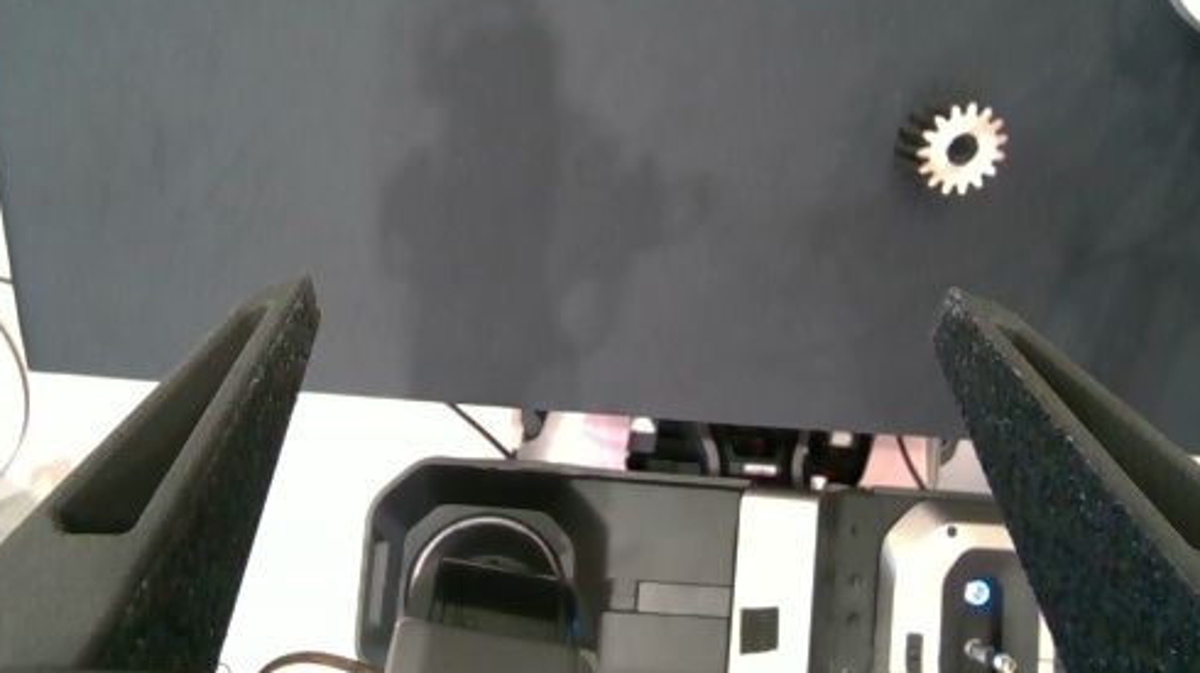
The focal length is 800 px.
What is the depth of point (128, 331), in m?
0.41
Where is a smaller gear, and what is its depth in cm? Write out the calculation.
Position in the image: (948, 138)
Edge pixels: (907, 161), (1005, 139)
Span in the image = sqrt((1005 - 907)^2 + (161 - 139)^2) = 100 px
True span ≈ 4.4 cm
Distance from the camera = focal length * true span / span in the image = 800 * 4.4 / 100 = 35.2 cm
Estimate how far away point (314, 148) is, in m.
0.38
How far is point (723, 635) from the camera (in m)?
0.50
